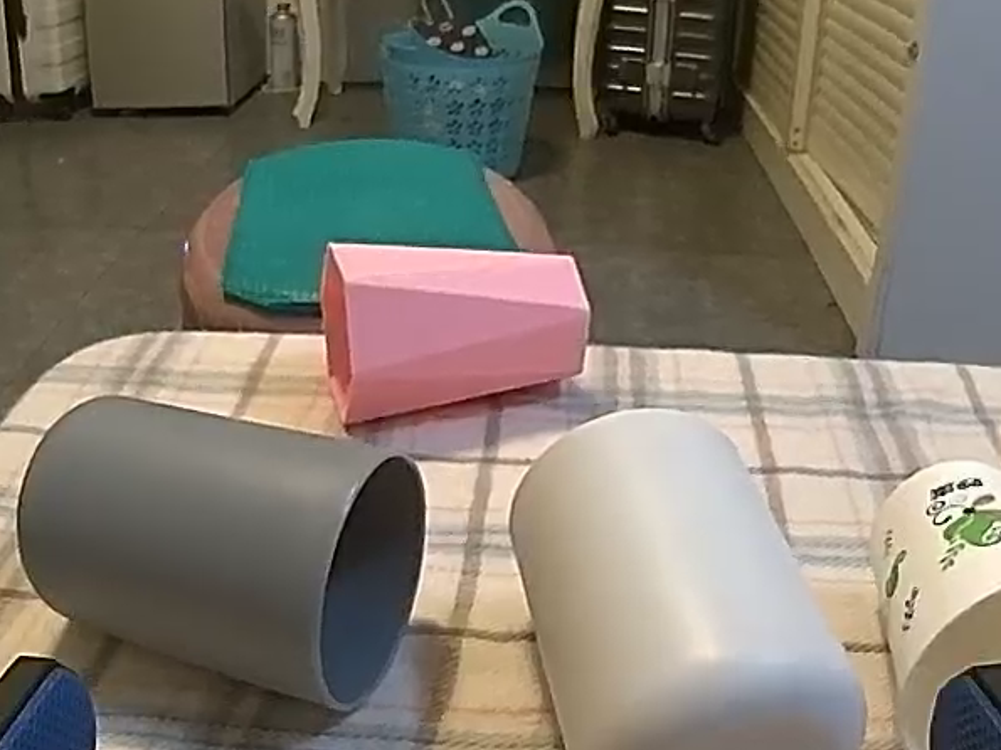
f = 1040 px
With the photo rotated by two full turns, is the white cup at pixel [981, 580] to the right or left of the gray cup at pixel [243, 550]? Right
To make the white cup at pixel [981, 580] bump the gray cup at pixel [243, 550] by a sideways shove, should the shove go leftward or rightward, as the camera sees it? Leftward
